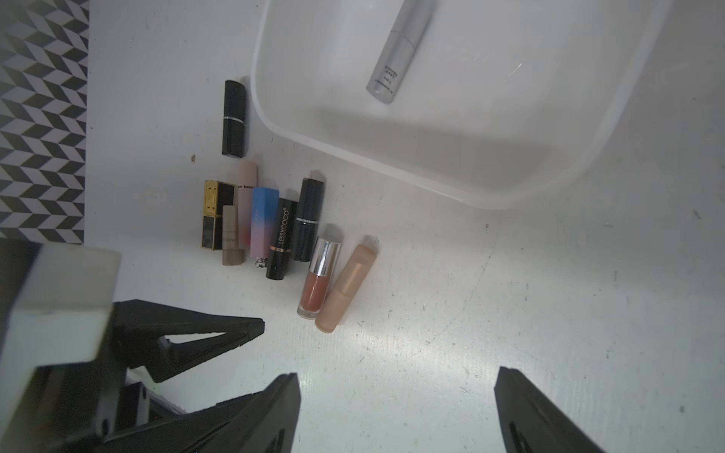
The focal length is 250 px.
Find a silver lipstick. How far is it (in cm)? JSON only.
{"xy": [400, 51], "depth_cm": 20.4}
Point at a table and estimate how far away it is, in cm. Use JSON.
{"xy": [510, 293], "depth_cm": 18.7}
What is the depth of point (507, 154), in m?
0.186
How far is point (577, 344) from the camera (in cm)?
17.2
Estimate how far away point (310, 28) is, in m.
0.225
